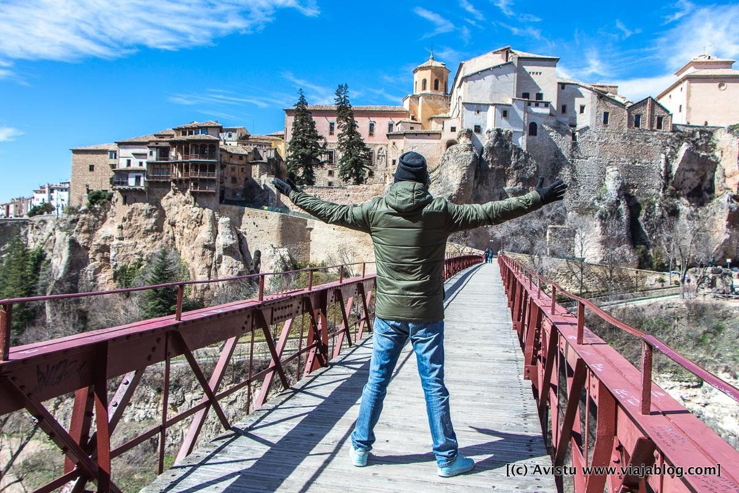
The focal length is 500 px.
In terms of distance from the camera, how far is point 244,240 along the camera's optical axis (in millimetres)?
42188

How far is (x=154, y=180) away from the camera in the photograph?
44125mm

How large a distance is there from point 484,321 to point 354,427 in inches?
263

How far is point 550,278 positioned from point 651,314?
8.51 meters

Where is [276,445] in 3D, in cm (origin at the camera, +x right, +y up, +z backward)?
(-80, -171, -429)

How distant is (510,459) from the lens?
4.07 m

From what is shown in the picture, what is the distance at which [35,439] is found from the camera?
16.2 metres

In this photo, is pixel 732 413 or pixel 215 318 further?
pixel 732 413

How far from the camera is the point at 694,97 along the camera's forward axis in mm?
52844

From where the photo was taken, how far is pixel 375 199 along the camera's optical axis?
3.68 m

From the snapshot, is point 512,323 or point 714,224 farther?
point 714,224

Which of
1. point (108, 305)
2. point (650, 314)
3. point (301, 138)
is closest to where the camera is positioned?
point (650, 314)

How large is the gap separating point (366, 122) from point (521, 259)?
30.4 meters

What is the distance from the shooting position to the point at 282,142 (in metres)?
60.8

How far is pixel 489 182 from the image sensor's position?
1801 inches

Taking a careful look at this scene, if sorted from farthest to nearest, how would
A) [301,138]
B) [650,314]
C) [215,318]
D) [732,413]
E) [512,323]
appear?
[301,138] → [650,314] → [732,413] → [512,323] → [215,318]

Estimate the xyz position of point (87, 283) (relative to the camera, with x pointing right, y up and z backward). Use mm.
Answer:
(-24108, -3188, -42844)

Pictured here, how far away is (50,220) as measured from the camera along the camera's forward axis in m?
49.9

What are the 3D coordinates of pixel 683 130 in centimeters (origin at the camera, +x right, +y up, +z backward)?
(3243, 1198, -5166)

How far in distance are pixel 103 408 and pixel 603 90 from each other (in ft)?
216

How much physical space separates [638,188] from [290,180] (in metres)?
53.6

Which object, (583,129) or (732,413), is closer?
(732,413)

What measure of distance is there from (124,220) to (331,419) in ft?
147
